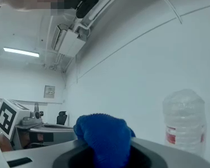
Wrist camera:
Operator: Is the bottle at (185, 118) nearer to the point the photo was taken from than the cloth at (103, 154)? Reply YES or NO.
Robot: NO
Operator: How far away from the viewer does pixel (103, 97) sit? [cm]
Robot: 128.2cm
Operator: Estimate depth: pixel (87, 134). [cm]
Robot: 7.4cm
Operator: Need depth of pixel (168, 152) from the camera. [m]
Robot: 0.049m
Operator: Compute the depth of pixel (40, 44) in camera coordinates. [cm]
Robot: 232.8cm
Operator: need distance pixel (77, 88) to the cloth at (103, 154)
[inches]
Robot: 91.7in
